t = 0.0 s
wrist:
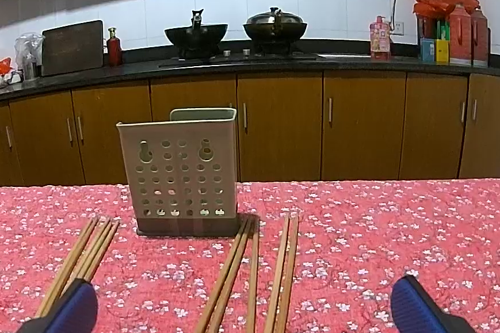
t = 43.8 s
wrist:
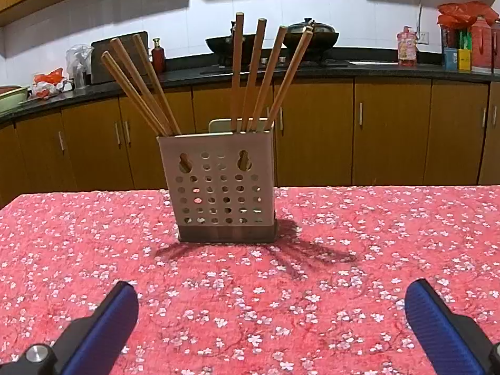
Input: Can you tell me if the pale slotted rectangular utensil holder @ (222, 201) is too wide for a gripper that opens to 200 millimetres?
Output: no
